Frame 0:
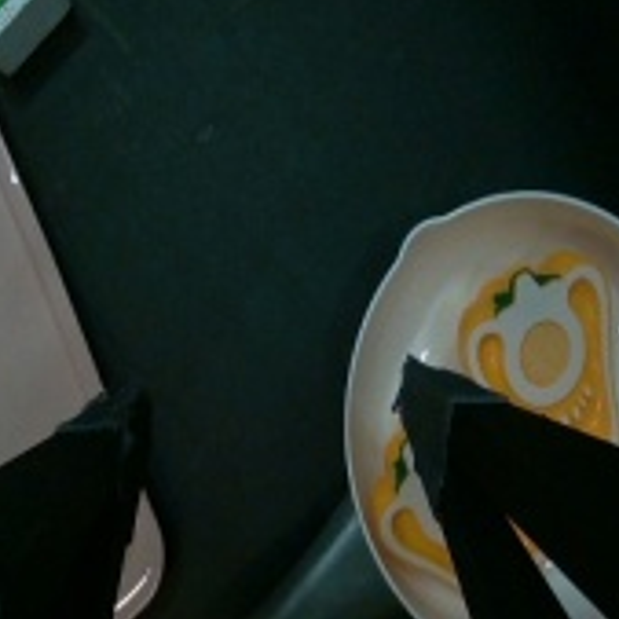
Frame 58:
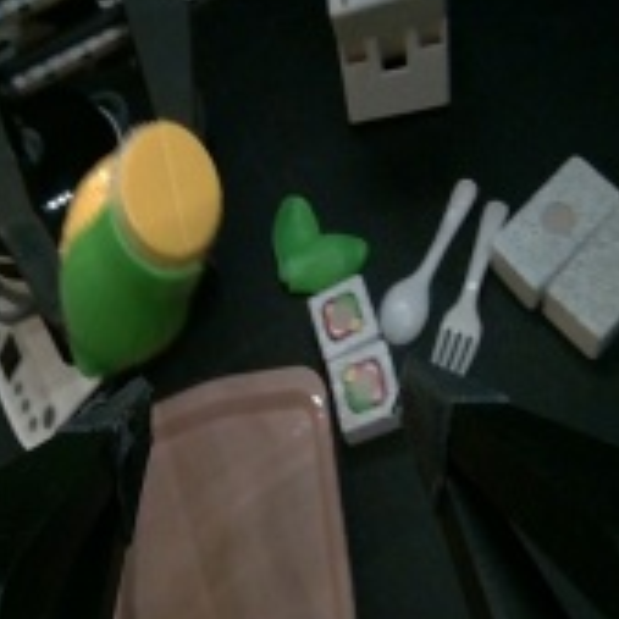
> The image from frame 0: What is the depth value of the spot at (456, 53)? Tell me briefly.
The z-distance from the camera to the spot at (456, 53) is 22.5 centimeters.
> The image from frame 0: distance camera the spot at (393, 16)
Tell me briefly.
Relative to the camera, the spot at (393, 16) sits at a depth of 22.8 centimeters.
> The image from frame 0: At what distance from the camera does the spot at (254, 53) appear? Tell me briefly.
The spot at (254, 53) sits 23.1 centimeters from the camera.
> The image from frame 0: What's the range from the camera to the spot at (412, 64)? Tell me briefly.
The camera sees the spot at (412, 64) at a depth of 22.6 centimeters.
